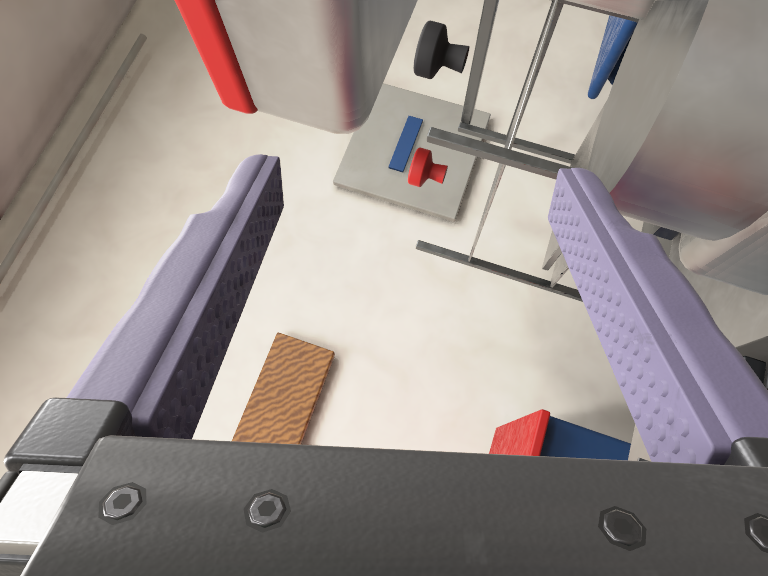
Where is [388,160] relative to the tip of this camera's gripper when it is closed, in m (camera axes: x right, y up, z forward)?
(0.018, 0.773, 3.292)

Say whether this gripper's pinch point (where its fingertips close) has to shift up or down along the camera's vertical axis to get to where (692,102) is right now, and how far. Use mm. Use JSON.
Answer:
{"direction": "up", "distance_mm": 160}

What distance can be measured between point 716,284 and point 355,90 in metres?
0.801

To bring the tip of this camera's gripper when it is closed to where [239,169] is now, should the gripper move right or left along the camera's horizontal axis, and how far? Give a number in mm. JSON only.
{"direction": "left", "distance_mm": 50}

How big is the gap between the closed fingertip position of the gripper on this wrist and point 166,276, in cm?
8.3

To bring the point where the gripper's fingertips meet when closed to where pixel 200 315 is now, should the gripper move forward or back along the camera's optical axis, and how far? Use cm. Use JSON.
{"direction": "back", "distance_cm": 6.5}

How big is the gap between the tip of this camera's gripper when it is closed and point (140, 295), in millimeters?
89

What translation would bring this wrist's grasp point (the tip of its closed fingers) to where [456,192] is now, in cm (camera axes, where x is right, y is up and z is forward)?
(43.7, 55.8, 321.4)

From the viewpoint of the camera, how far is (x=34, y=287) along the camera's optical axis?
10.828ft

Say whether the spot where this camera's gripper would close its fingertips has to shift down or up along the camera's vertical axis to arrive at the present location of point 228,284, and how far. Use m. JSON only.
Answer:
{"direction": "down", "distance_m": 0.029}

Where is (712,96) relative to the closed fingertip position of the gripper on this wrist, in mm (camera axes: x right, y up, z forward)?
(322, 163, 389)

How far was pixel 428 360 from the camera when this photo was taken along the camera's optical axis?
3124 millimetres

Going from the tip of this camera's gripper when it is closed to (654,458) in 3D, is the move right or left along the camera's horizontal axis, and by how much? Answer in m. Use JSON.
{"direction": "right", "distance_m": 0.037}

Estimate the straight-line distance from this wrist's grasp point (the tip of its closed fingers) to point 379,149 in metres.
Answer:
3.425

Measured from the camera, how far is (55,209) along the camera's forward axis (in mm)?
3463

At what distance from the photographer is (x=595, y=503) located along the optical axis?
59mm

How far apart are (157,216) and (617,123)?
3.193 metres

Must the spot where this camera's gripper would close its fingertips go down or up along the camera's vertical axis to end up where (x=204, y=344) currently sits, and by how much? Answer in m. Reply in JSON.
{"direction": "down", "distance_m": 0.041}

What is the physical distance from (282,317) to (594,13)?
3.046 meters

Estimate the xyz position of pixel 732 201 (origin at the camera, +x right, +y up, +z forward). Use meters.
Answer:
(0.395, 0.098, 0.622)
